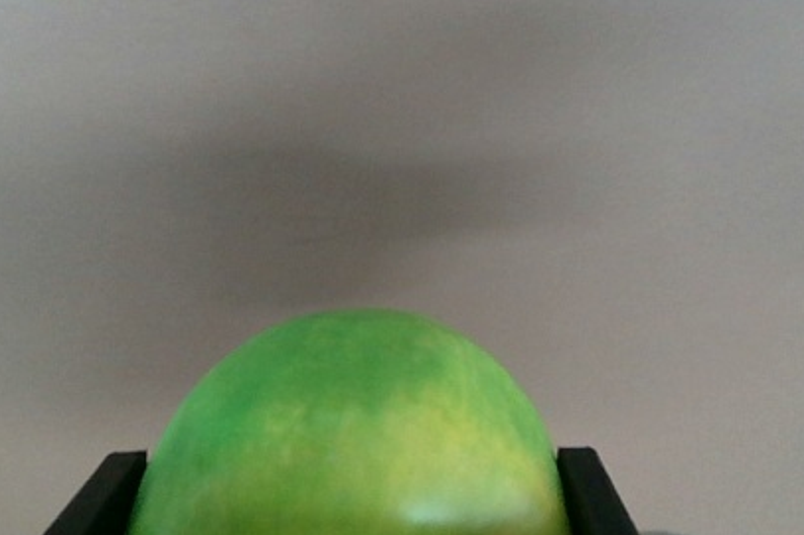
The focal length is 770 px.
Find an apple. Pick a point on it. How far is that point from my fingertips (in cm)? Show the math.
Where the fingertips would meet: at (353, 468), depth ≈ 16.4 cm
Apple: at (348, 502), depth ≈ 11.2 cm
Ahead = object depth − fingertip depth = 11.2 − 16.4 = -5.2 cm
Right of the fingertips ≈ 0.3 cm
Down from the fingertips ≈ -1.4 cm
Distance = √(ahead² + right² + down²) = √((-5.2)² + 0.3² + (-1.4)²) = 5.4 cm
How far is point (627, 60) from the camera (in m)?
0.296
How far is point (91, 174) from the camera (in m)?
0.342
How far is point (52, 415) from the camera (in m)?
0.401
